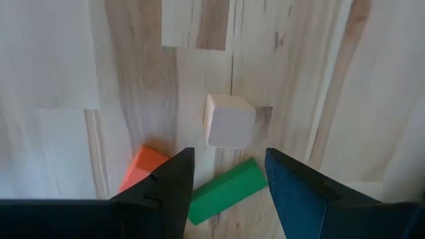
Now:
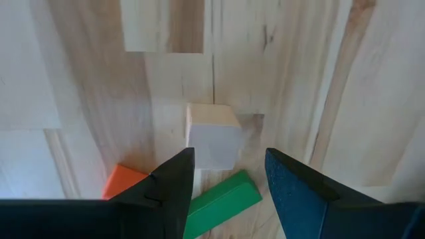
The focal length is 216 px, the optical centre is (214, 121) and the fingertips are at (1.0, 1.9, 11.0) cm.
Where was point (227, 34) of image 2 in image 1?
[245, 36]
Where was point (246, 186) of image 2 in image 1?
[253, 171]
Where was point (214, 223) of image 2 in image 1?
[222, 207]
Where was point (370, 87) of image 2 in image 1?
[364, 89]
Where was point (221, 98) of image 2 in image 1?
[237, 91]
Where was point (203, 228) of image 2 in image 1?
[211, 212]
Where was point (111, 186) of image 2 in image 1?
[135, 167]
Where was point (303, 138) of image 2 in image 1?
[306, 132]
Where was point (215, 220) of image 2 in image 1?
[224, 203]
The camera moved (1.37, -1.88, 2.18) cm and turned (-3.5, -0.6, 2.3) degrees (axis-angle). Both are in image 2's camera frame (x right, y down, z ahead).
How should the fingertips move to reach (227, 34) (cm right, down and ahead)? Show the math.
Same point in image 1: (245, 36)
Lens distortion: small, but the shift is too small to rely on once the turn is undone
Depth by eye ≈ 12.5 cm
Right of the camera = (x − centre x) × depth ÷ focal length = (227 − 214) × 12.5 ÷ 216 = 0.8 cm
Down from the camera = (y − centre y) × depth ÷ focal length = (34 − 121) × 12.5 ÷ 216 = -5.0 cm
From the fingertips = (right, down, depth) − fingertips = (0.8, -5.0, 12.5) − (1.0, 1.9, 11.0) = (-0.2, -6.9, 1.5) cm
Between the fingers? no
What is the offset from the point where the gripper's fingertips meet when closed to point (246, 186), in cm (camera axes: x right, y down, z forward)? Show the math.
Same point in image 1: (253, 171)
Lens distortion: small
Corrected for the turn = (253, 171) rotated by (3.5, 0.6, -2.3) degrees = (257, 156)
Disparity in y = 156 − 186 = -30 px
Pixels from centre = 156 − 121 = 35 px
Depth = (focal length × move down − pixels from centre × move ahead) ÷ disparity = (216 × (-1.88) − 35 × 2.18) ÷ (-30) = (-406.08 − 76.3) ÷ (-30) = -482.38 ÷ (-30) = 16.1 cm
Right of the camera = (x − centre x) × depth ÷ focal length = (246 − 214) × 16.1 ÷ 216 = 2.4 cm
Down from the camera = (y − centre y) × depth ÷ focal length = (186 − 121) × 16.1 ÷ 216 = 4.8 cm
From the fingertips = (right, down, depth) − fingertips = (2.4, 4.8, 16.1) − (1.0, 1.9, 11.0) = (1.4, 2.9, 5.1) cm
Between the fingers? no
